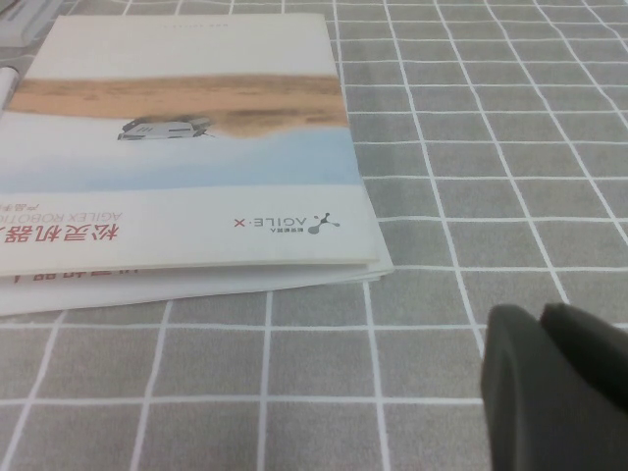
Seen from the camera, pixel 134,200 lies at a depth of 31 centimetres.
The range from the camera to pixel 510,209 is 34 centimetres.
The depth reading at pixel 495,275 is 30 centimetres.
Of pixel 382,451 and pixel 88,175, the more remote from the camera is pixel 88,175.
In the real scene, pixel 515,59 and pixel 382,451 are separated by 36 centimetres, point to point.
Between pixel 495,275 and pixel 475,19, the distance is 32 centimetres.
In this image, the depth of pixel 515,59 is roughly 47 centimetres.
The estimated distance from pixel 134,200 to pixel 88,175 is 4 centimetres.
